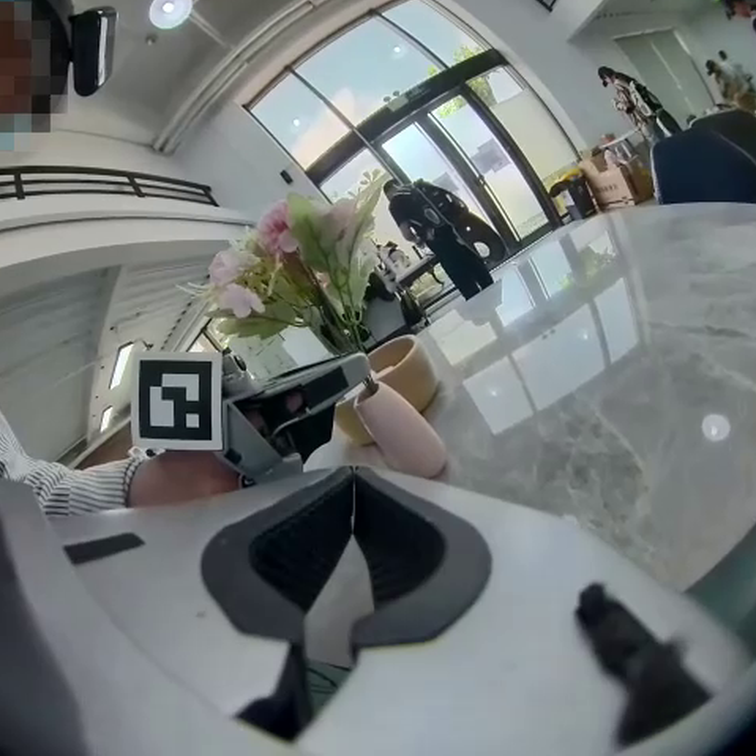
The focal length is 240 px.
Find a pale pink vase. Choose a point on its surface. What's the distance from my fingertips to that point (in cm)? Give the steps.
Where the fingertips would meet: at (338, 462), depth ≈ 10.7 cm
Pale pink vase: at (395, 422), depth ≈ 23.9 cm
Forward = object depth − fingertip depth = 23.9 − 10.7 = 13.2 cm
Right of the fingertips ≈ 5.0 cm
Down from the fingertips ≈ 2.1 cm
Total distance = √(forward² + right² + down²) = √(13.2² + 5.0² + 2.1²) = 14.3 cm
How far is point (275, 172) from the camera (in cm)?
290.2
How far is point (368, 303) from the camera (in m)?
3.087
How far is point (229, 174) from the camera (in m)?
2.942
